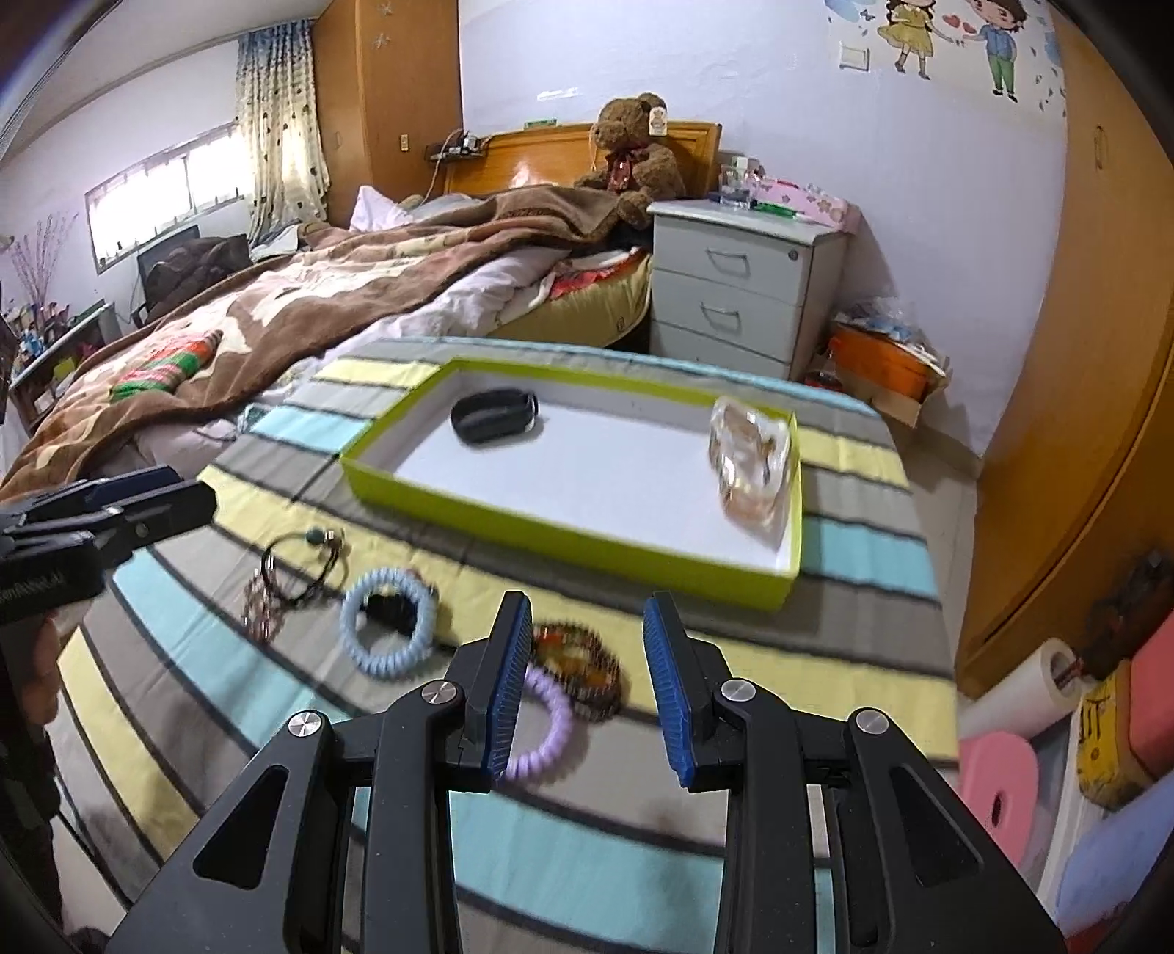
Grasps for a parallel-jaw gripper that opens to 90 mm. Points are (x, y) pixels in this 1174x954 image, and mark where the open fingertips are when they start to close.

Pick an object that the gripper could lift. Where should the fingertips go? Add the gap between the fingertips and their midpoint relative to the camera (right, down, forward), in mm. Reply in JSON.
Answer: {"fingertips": [[299, 531], [360, 564]], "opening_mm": 64, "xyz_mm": [-160, 34, 247]}

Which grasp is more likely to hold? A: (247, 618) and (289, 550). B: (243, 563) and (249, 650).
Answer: A

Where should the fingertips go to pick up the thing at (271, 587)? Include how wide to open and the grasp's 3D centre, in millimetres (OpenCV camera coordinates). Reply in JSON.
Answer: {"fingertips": [[256, 557], [298, 620]], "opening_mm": 71, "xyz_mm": [-187, 56, 223]}

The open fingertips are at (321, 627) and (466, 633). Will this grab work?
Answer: Yes

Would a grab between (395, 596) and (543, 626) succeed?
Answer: No

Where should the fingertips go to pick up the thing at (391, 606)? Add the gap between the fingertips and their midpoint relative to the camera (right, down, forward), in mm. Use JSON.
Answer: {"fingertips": [[338, 605], [456, 630]], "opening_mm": 72, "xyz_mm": [-97, 64, 210]}

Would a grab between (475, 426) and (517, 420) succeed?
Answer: No

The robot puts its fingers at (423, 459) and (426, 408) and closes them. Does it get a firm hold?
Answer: No

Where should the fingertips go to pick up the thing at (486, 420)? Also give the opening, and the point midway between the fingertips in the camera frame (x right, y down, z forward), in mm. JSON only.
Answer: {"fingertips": [[441, 435], [545, 406]], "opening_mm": 84, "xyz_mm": [-68, -56, 338]}

